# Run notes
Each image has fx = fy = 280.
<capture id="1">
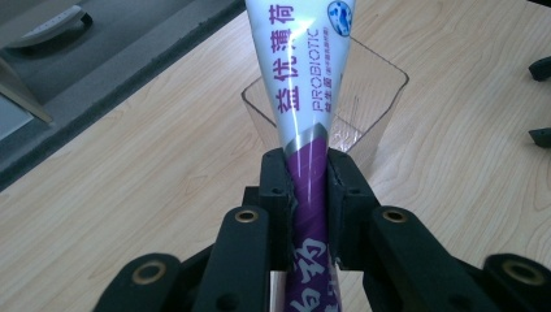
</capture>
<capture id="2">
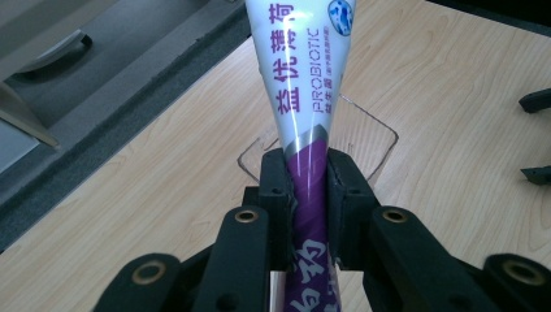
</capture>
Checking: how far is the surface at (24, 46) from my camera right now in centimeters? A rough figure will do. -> 101 cm
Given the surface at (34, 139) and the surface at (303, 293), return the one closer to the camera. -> The surface at (303, 293)
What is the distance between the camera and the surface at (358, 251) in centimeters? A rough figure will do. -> 8 cm
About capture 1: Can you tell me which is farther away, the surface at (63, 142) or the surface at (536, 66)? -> The surface at (63, 142)
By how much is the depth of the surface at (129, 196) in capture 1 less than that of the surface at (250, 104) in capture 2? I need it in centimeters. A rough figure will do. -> 9 cm
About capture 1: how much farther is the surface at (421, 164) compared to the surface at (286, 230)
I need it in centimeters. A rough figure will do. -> 22 cm
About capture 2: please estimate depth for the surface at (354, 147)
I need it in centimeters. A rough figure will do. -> 30 cm
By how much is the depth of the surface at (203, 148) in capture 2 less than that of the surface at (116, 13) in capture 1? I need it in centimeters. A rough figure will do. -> 115 cm
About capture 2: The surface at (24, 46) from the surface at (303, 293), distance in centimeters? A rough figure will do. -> 138 cm
